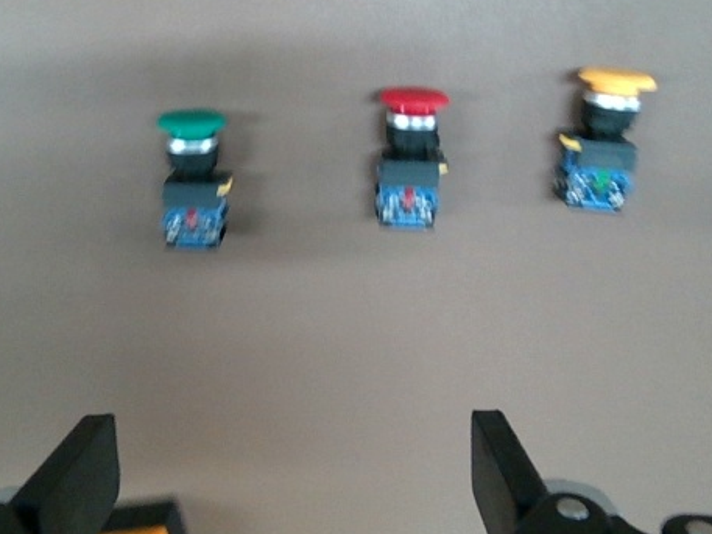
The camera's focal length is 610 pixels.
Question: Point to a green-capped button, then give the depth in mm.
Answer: (192, 175), 349 mm

